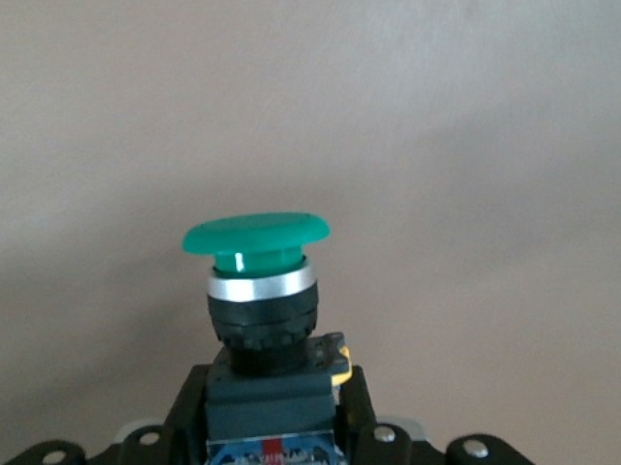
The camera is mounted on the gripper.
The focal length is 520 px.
Input: Find how much deeper the surface at (236,171) is than the surface at (226,449) in this image.
Output: About 14.6 cm.
Input: Estimate the camera's range to the surface at (565,202).
Output: Close to 28.0 cm.
Input: The surface at (458,273) — depth?
Output: Its depth is about 28.8 cm.
Input: I need to know: is the surface at (224,208) over 50 cm from the camera? (yes/no)
Output: No
Input: What depth would a depth sensor at the camera report for the surface at (61,219)?
Output: It's roughly 28.1 cm from the lens.
Input: What's the distance from my viewpoint to the surface at (561,265)?
Output: 28.7 cm, roughly.
